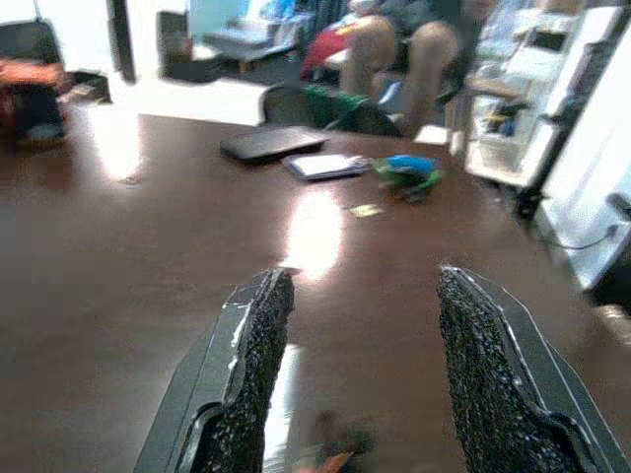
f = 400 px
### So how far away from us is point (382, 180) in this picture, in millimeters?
approximately 581 mm

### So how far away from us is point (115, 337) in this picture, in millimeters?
approximately 286 mm

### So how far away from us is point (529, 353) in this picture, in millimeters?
approximately 72 mm

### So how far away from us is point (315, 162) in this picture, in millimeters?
approximately 591 mm

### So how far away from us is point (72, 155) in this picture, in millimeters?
approximately 527 mm

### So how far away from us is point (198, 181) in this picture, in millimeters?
approximately 511 mm

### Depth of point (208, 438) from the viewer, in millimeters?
approximately 63 mm

